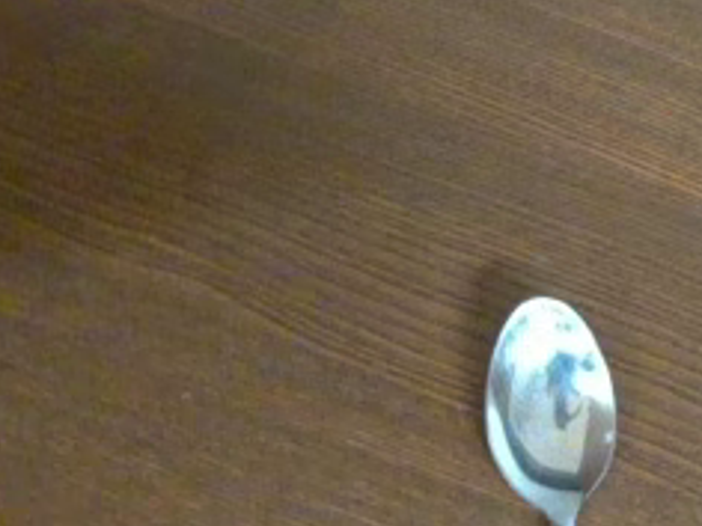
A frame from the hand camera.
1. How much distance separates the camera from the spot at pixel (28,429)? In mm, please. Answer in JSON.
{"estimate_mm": 321}
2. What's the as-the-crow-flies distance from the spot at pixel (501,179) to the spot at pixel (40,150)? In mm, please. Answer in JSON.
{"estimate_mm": 166}
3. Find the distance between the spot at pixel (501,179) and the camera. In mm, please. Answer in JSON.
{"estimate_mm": 350}
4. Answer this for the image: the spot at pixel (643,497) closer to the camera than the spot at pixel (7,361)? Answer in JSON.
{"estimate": true}
